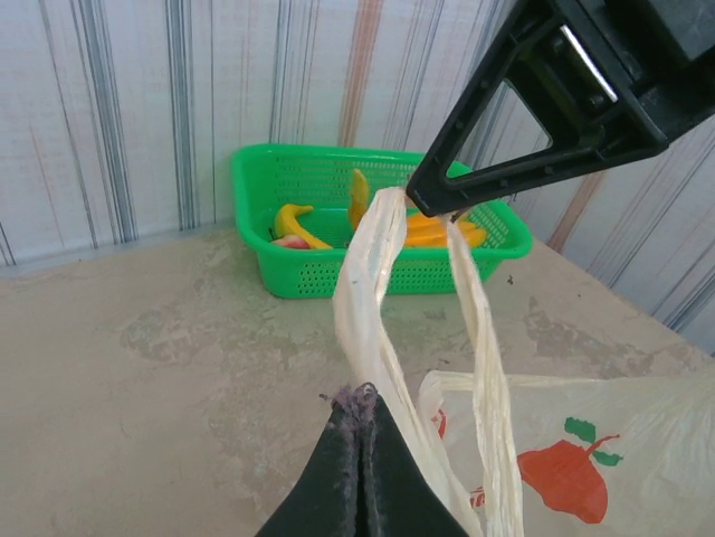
Input: whether the spot at pixel x=312, y=327 is farther from the viewer than the spot at pixel x=160, y=420
Write 1 for yes and 0 for no.
Output: 1
Input: Is the spot at pixel x=148, y=282 or the spot at pixel x=513, y=280 the nearer one?
Output: The spot at pixel x=148, y=282
Input: Please identify which of the spot at pixel x=489, y=198 and the spot at pixel x=121, y=472 is nearest the camera.
Output: The spot at pixel x=489, y=198
Input: Find the distance between the spot at pixel x=70, y=125 and the camera. Answer in mm.
Output: 470 millimeters
